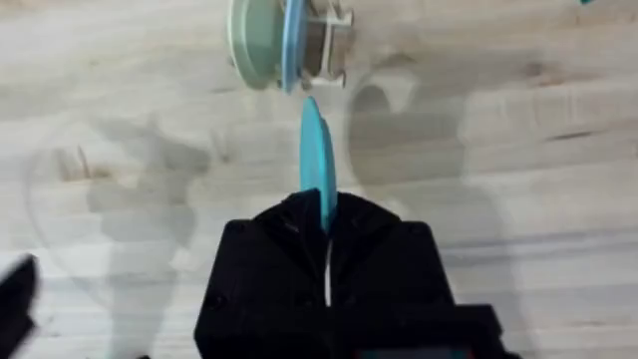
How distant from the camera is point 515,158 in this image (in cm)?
42.0

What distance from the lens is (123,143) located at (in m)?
0.480

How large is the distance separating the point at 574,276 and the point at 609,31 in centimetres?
27.8

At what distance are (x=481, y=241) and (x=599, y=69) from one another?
228 millimetres

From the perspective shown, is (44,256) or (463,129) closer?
(463,129)

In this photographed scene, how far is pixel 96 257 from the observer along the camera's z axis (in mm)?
514

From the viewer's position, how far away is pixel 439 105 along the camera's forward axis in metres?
0.422

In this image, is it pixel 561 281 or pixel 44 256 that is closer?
pixel 561 281

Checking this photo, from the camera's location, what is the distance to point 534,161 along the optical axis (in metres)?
0.418

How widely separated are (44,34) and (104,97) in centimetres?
11.0

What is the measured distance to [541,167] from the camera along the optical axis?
1.372ft

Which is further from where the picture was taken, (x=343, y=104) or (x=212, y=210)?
(x=212, y=210)

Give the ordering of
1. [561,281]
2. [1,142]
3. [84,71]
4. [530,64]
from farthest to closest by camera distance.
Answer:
1. [1,142]
2. [84,71]
3. [561,281]
4. [530,64]

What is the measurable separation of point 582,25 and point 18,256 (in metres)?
0.786

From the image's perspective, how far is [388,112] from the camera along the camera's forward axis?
430mm

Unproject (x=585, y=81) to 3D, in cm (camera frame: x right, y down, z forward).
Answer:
(28.7, -10.2, 39.8)

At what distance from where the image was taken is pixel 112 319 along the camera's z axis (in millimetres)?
528

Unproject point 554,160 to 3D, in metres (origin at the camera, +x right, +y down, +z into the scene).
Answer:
(0.264, -0.016, 0.415)

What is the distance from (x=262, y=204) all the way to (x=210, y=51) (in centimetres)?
20.0

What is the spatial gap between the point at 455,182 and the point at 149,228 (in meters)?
0.404

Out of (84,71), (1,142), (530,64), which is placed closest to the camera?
(530,64)

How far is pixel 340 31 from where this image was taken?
1.385 feet

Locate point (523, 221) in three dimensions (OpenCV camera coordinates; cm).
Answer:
(23.7, 5.6, 43.1)
